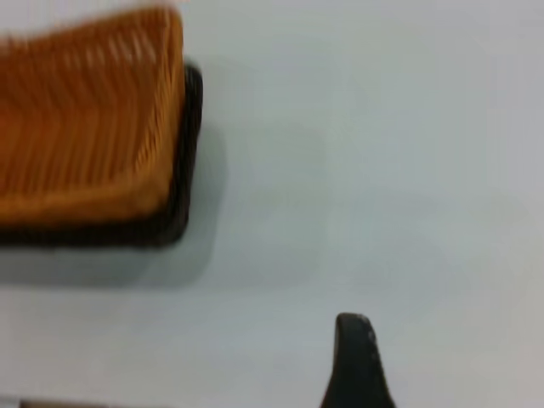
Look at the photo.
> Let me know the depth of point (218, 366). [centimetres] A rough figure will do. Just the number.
47
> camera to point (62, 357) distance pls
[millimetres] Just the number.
494
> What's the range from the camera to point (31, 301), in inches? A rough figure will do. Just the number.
21
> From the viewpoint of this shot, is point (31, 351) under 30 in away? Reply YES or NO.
YES
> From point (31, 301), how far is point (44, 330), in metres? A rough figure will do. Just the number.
0.04
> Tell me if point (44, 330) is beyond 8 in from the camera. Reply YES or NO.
YES
